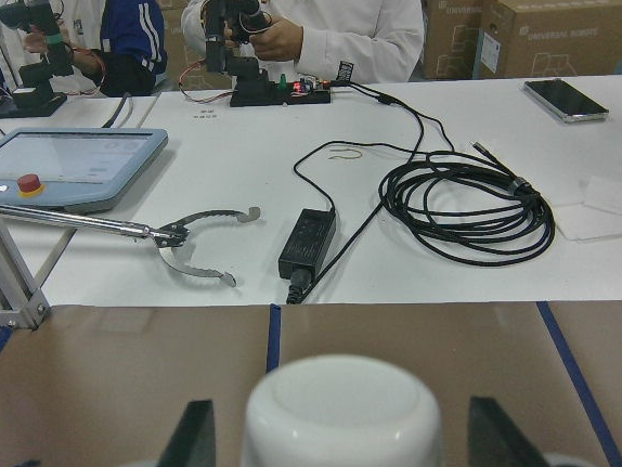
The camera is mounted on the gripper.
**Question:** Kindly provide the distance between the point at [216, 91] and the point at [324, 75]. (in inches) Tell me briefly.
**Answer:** Straight-line distance, the point at [216, 91] to the point at [324, 75]: 10.7 in.

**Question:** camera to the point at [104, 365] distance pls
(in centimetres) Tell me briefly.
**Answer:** Relative to the camera, the point at [104, 365] sits at a depth of 41.7 cm.

